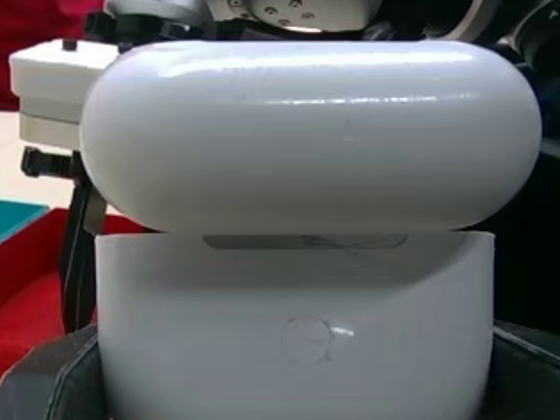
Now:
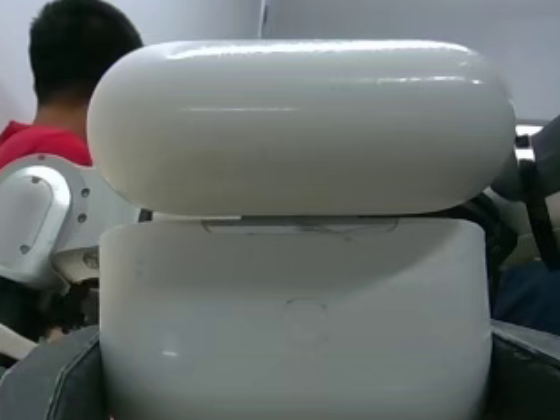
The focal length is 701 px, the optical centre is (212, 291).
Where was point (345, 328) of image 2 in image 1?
moved
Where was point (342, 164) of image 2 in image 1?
moved
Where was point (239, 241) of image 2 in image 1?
moved
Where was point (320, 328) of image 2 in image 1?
moved
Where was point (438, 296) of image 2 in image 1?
moved
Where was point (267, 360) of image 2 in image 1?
moved
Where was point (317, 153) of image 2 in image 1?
moved
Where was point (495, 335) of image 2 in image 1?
on the gripper
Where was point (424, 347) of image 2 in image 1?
moved
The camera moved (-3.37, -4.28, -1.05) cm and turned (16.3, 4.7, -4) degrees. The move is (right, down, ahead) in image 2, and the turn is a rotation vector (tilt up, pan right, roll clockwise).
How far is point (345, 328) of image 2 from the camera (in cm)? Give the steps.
In image 1: it moved, so can't triangulate
Estimated depth ≈ 8.7 cm
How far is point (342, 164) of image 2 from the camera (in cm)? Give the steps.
In image 1: it moved, so can't triangulate
Estimated depth ≈ 8.2 cm
